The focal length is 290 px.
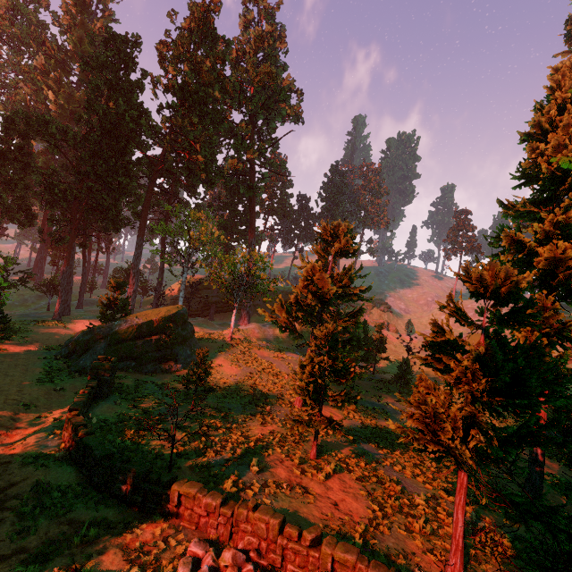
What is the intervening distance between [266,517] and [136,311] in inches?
1792

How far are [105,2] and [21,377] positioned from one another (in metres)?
83.6

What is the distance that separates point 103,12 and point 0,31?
20.7 m

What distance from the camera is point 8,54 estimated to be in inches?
2136

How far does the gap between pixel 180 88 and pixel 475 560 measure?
45.9 metres

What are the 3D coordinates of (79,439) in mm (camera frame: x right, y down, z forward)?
(-7603, 5657, 10555)

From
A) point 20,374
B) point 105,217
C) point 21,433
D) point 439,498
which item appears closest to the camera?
point 439,498

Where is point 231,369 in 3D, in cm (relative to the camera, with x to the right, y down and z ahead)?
(-465, 707, 2420)

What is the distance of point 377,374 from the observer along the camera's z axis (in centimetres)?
3438

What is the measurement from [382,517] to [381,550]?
166 centimetres

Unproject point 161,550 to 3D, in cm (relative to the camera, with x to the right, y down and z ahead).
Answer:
(-309, 657, 709)

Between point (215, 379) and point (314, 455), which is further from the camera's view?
point (215, 379)

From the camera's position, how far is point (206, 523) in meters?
7.90

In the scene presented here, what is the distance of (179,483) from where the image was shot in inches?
332

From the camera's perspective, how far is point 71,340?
22.4 m

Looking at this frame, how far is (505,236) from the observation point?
15.5 meters

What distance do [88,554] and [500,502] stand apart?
1018cm

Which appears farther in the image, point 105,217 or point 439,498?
point 105,217

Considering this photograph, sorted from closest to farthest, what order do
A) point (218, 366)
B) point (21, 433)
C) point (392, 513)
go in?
point (392, 513)
point (21, 433)
point (218, 366)

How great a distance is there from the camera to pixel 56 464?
10195 mm

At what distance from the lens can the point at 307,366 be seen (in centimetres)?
1284

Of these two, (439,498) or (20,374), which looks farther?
(20,374)

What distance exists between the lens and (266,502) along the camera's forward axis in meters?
9.41
